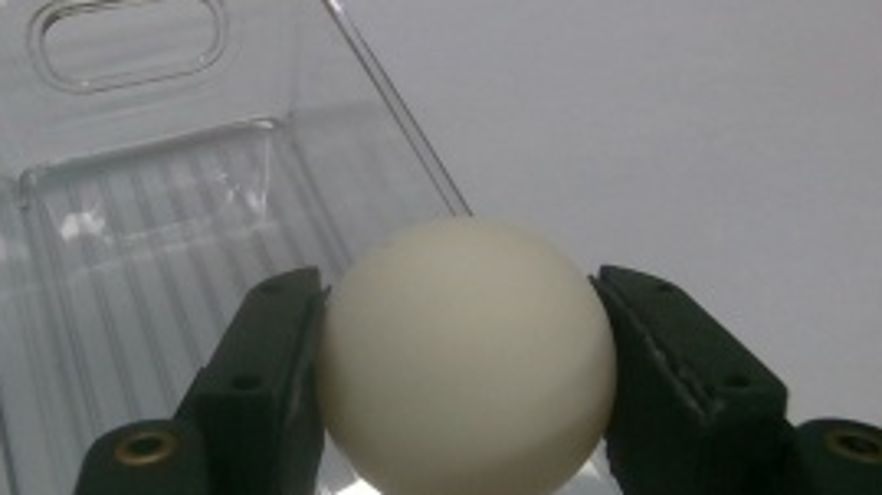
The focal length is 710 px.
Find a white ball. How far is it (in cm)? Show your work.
Pixel: (500, 411)
Edge pixels: (323, 345), (611, 393)
Size in pixels = √((611 - 323)² + (393 - 345)²) = 292 px
Physical size ≈ 3.5 cm
Depth = focal length · physical size / size in pixels = 710 · 3.5 / 292 = 8.5 cm
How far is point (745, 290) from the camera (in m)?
0.250
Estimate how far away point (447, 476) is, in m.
0.082
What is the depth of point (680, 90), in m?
0.303
